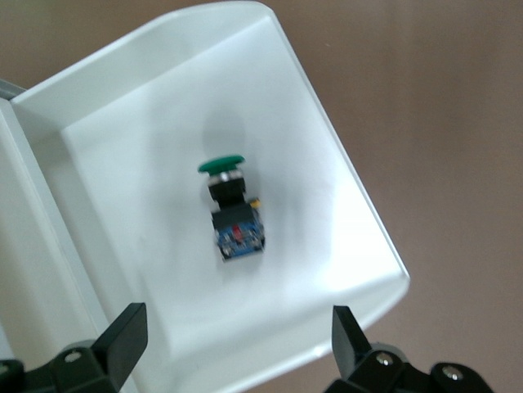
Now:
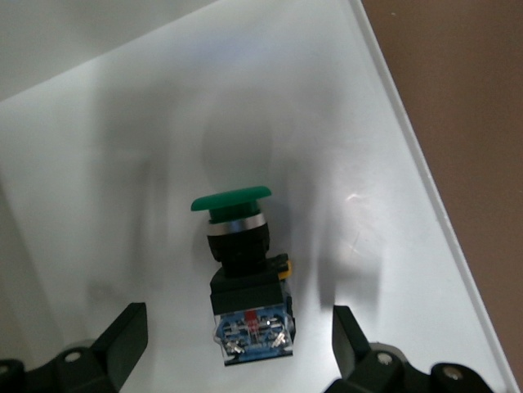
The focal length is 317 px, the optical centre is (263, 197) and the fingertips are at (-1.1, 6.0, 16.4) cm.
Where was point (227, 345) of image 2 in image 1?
[223, 250]
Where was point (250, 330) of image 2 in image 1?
[236, 238]
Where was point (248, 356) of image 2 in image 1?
[237, 254]
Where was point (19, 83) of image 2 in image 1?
[98, 103]
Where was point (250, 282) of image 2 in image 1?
[234, 209]
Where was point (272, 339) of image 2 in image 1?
[250, 243]
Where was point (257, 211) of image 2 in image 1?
[236, 169]
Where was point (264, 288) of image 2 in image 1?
[243, 212]
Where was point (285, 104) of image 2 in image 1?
[252, 107]
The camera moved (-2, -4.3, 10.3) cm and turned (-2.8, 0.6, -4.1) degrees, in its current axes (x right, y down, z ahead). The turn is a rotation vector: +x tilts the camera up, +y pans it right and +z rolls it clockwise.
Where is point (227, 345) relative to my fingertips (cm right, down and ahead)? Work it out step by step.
In image 1: (223, 250)
Lens distortion: small
With the camera's turn undone = (223, 250) rotated by (2.8, -0.6, 4.1) degrees = (217, 231)
Disparity in y = 231 − 345 = -114 px
Pixels from centre = 231 − 197 = 34 px
Depth = (focal length × move down − pixels from centre × move ahead) / disparity = (317 × (-4.3) − 34 × 10.3) / (-114) = (-1363.1 − 350.2) / (-114) = -1713.3 / (-114) = 15.0 cm
Right of the camera = (x − centre x) × depth / focal length = (227 − 263) × 15.0 / 317 = -1.7 cm
Down from the camera = (y − centre y) × depth / focal length = (345 − 197) × 15.0 / 317 = 7.0 cm
From the fingertips = (right, down, depth) − fingertips = (-1.7, 7.0, 15.0) − (-1.1, 6.0, 16.4) = (-0.6, 1.0, -1.4) cm
Is that point where the fingertips would close? yes
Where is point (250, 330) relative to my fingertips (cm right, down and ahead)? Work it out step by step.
In image 1: (236, 238)
Lens distortion: small
With the camera's turn undone = (236, 238) rotated by (2.8, -0.6, 4.1) degrees = (230, 220)
Disparity in y = 220 − 330 = -110 px
Pixels from centre = 220 − 197 = 23 px
Depth = (focal length × move down − pixels from centre × move ahead) / disparity = (317 × (-4.3) − 23 × 10.3) / (-110) = (-1363.1 − 236.9) / (-110) = -1600 / (-110) = 14.5 cm
Right of the camera = (x − centre x) × depth / focal length = (250 − 263) × 14.5 / 317 = -0.6 cm
Down from the camera = (y − centre y) × depth / focal length = (330 − 197) × 14.5 / 317 = 6.1 cm
From the fingertips = (right, down, depth) − fingertips = (-0.6, 6.1, 14.5) − (-1.1, 6.0, 16.4) = (0.5, 0.1, -1.9) cm
Is that point where the fingertips would close? yes
